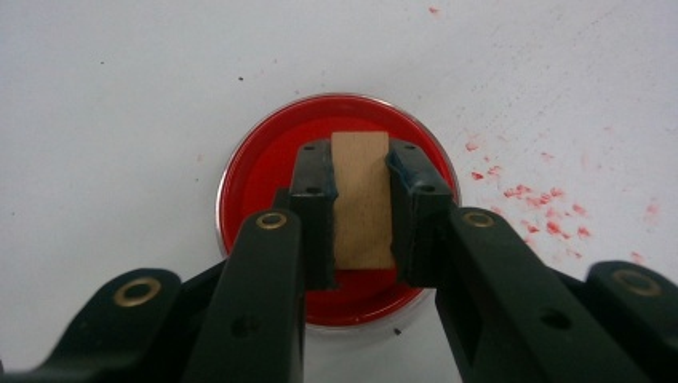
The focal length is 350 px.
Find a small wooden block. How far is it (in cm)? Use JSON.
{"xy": [363, 235], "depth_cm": 10.0}
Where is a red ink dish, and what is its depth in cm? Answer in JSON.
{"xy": [370, 296], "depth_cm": 10.8}
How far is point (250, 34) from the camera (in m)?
0.146
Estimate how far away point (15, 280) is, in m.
0.124
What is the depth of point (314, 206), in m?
0.082
